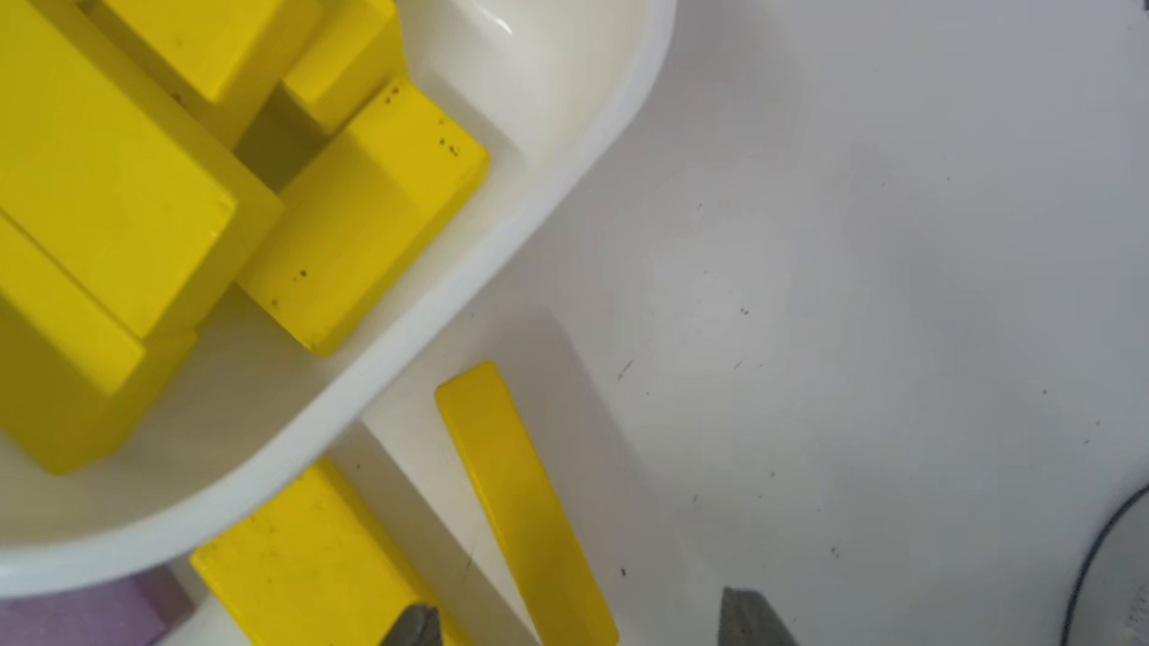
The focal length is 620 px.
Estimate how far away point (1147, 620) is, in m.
0.173
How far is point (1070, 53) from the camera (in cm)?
24.8
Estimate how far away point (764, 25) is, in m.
0.219
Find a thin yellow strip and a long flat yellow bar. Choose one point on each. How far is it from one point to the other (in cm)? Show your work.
Thin yellow strip: pixel (522, 512), depth ~ 13.9 cm
Long flat yellow bar: pixel (319, 580), depth ~ 13.3 cm
Difference in the image plane ~ 4.5 cm
Depth difference = 13.9 - 13.3 = 0.6 cm
Distance = sqrt(difference in the image plane**2 + depth difference**2) = sqrt(4.5**2 + 0.6**2) = 4.5 cm
